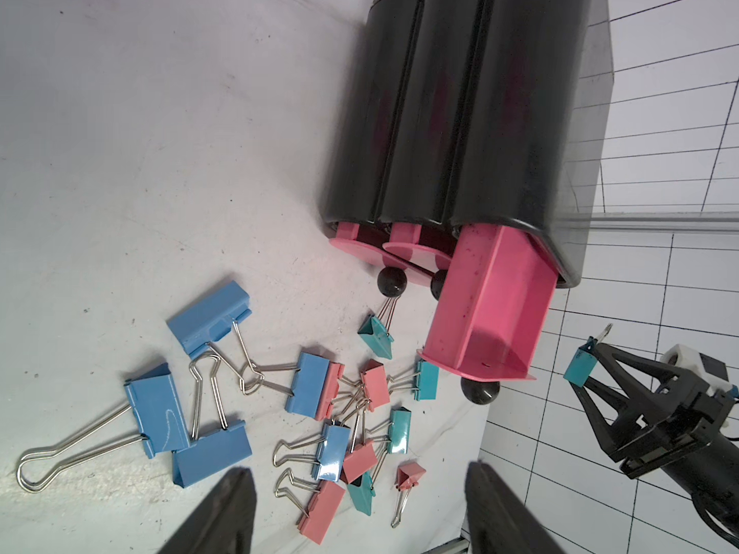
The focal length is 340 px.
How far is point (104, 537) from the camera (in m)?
0.211
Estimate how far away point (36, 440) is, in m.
0.181
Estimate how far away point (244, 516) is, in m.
0.088
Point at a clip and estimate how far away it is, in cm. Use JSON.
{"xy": [202, 325], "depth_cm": 22.6}
